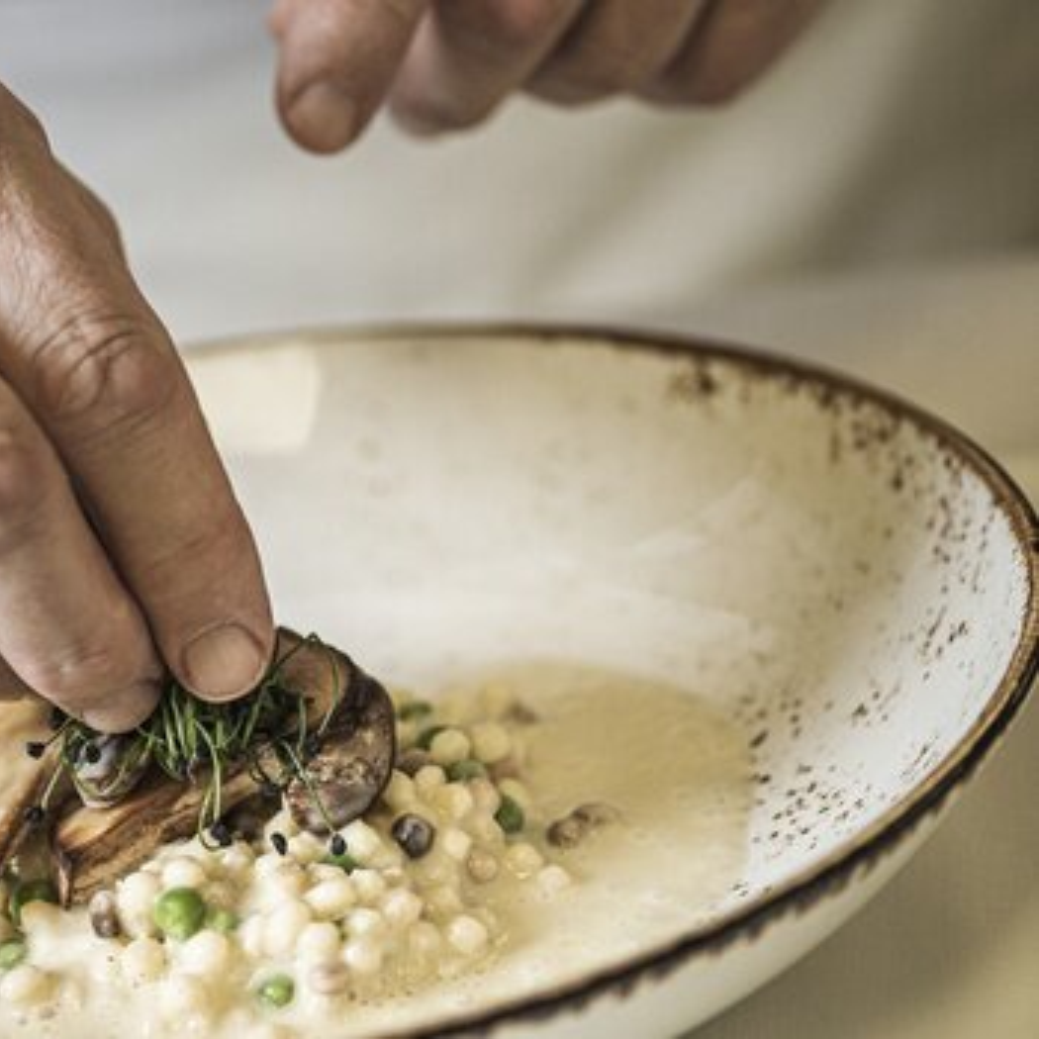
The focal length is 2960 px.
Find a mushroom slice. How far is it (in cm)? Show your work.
Location: (313, 802)
Opposite edges: (57, 874), (390, 702)
Size in pixels = sqrt((390 - 57)^2 + (874 - 702)^2) = 375 px
Actual size ≈ 5.8 cm
Distance = focal length * actual size / size in pixels = 2960 * 5.8 / 375 = 45.8 cm
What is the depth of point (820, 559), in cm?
52.6
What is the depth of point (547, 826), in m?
0.471
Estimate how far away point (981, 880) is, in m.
0.460
